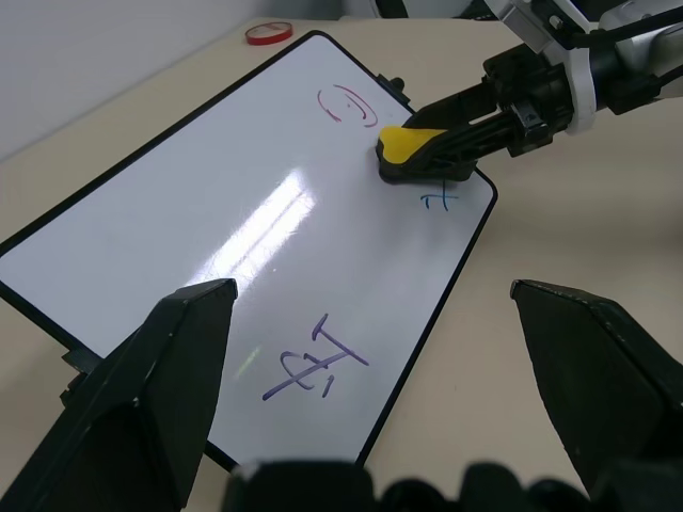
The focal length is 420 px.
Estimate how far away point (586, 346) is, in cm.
7.5
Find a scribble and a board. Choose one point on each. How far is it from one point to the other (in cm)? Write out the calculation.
Scribble: at (318, 365), depth ≈ 23.3 cm
Board: at (261, 192), depth ≈ 26.2 cm
Offset in the image plane ≈ 10.7 cm
Depth offset = 26.2 - 23.3 = 2.9 cm
Distance = √(offset in the image plane² + depth offset²) = √(10.7² + 2.9²) = 11.1 cm
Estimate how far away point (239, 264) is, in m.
0.237
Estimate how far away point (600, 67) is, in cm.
24.4
